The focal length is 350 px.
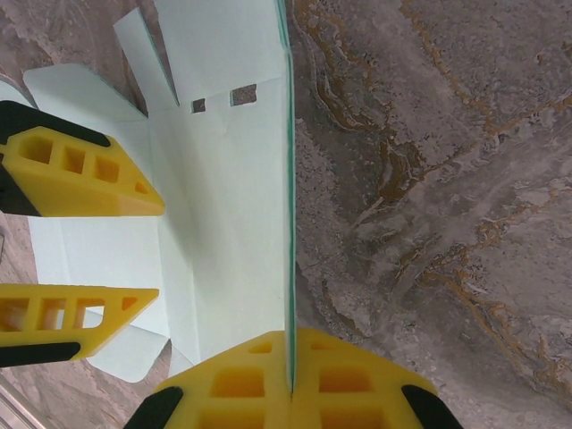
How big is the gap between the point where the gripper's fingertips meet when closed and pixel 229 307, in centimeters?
11.3

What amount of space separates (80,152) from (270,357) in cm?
11.9

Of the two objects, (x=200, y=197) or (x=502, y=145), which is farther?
(x=200, y=197)

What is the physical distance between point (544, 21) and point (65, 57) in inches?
10.68

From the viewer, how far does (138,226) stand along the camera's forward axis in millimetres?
228

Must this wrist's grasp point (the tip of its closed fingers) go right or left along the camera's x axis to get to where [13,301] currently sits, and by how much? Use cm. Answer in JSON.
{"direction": "left", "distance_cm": 9.2}

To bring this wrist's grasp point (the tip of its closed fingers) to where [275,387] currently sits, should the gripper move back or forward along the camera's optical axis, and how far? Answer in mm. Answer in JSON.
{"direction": "back", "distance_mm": 26}

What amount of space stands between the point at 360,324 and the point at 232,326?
0.237 feet

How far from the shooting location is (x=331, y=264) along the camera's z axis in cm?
19.5

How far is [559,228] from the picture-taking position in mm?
153

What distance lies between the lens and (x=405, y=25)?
0.522 feet

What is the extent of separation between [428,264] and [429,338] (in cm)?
4.1

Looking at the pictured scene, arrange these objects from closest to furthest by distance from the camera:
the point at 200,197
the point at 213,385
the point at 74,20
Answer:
the point at 213,385, the point at 200,197, the point at 74,20

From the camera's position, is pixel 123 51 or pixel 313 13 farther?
pixel 123 51

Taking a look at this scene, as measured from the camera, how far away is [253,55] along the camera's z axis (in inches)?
6.76

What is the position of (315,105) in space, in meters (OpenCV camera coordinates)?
(0.014, -0.057, 0.181)

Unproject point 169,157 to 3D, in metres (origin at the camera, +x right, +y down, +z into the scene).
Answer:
(-0.069, -0.034, 0.205)

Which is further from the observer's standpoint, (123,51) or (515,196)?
(123,51)

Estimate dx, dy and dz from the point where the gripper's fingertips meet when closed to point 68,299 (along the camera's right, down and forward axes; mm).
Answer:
(-80, -5, 31)

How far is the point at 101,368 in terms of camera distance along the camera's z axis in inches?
10.50

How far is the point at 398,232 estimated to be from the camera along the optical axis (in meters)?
0.179

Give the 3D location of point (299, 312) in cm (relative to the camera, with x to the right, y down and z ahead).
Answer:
(0.8, 5.8, 20.8)

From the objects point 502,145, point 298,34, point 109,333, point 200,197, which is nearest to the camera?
point 109,333

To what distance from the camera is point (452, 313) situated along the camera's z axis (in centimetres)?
17.7

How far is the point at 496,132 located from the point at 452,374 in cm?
12.4

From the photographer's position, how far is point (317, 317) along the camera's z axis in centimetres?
20.4

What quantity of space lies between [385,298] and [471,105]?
10.4cm
